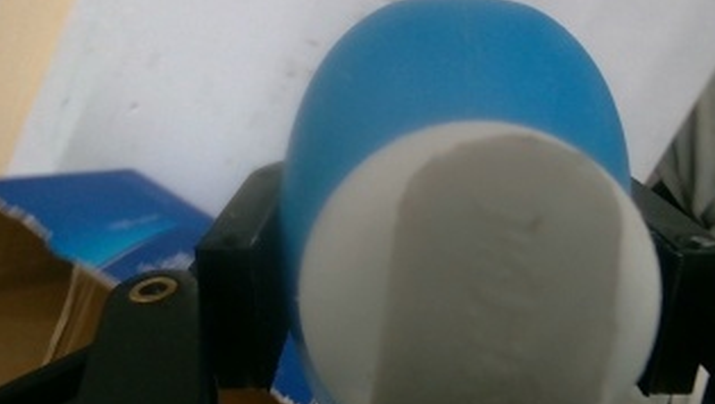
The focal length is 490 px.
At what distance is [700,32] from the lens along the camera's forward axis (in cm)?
34.9

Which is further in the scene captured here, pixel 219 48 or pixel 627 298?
pixel 219 48

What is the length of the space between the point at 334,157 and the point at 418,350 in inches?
1.16

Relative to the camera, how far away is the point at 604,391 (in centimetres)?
6.4

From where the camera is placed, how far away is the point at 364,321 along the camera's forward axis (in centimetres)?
6.6

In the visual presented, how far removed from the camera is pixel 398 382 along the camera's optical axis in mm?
67

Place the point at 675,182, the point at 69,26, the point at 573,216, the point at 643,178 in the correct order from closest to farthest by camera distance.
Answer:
1. the point at 573,216
2. the point at 643,178
3. the point at 69,26
4. the point at 675,182

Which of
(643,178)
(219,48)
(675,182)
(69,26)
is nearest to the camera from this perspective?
(643,178)

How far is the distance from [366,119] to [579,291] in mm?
38

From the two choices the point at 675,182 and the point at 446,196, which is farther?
the point at 675,182

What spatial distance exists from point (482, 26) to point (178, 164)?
41.2 cm

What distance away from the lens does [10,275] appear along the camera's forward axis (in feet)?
1.283

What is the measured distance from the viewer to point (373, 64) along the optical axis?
0.259 feet

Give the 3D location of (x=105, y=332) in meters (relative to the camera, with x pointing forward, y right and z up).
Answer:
(0.067, -0.033, -0.017)

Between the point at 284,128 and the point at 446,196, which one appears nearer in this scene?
the point at 446,196

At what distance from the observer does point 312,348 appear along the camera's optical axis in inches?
2.69

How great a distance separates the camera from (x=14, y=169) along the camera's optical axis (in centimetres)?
48.8

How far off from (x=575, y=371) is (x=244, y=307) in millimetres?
49

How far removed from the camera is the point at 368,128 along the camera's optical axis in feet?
0.235

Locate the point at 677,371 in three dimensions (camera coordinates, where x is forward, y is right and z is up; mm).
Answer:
(78, 52, -28)

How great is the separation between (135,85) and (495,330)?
0.458 meters

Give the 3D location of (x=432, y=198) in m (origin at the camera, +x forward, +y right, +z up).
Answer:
(0.064, 0.010, 0.000)
